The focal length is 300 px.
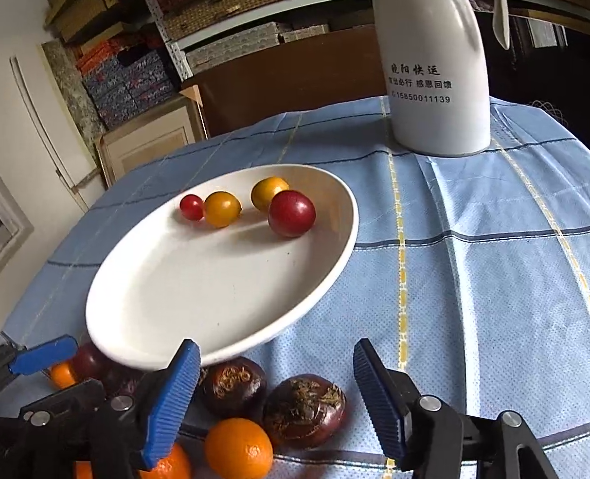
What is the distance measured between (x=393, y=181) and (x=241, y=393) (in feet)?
0.833

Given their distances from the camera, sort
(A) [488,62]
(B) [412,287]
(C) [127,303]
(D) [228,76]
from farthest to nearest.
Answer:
(D) [228,76], (A) [488,62], (C) [127,303], (B) [412,287]

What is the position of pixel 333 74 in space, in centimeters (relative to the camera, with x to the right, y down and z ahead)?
(14.9, -61.8, 99.3)

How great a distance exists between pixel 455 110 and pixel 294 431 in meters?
0.342

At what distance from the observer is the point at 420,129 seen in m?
0.322

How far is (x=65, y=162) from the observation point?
1.126 meters

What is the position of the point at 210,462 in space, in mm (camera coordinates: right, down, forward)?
(-41, 111, 116)

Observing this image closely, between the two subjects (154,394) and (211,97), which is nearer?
(154,394)

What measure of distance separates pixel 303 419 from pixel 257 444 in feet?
0.085

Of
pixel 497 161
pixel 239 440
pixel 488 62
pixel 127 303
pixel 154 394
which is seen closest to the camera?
pixel 154 394

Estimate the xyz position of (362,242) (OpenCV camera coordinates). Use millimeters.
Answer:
(56, 2, 247)

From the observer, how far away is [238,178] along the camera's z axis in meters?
0.343

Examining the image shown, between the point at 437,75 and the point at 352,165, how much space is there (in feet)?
0.505

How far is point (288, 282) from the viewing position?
0.221 metres

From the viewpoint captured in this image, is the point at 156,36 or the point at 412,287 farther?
the point at 156,36

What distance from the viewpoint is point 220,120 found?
3.847ft

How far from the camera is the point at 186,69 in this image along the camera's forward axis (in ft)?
3.536

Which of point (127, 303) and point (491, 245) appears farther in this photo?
point (127, 303)

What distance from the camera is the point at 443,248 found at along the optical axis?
0.701 ft

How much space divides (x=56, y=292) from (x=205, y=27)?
1.100m

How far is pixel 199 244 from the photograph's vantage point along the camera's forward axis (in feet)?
0.989

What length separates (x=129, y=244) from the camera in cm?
30.6

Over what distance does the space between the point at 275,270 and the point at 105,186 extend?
156.2 cm
